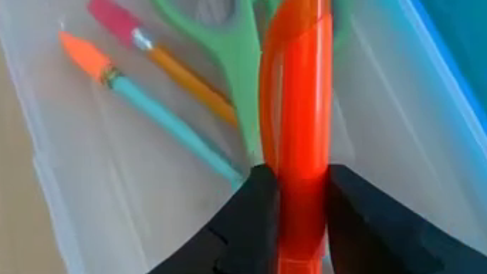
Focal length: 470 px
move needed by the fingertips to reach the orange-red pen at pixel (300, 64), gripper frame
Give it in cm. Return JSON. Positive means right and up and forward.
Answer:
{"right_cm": -0.2, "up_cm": 3.1, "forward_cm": -0.4}
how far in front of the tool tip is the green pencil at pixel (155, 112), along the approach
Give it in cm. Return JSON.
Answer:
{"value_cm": 7.7}
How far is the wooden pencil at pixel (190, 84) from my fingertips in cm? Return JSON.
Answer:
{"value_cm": 8.7}
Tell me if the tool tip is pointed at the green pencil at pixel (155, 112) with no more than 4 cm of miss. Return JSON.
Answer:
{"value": false}
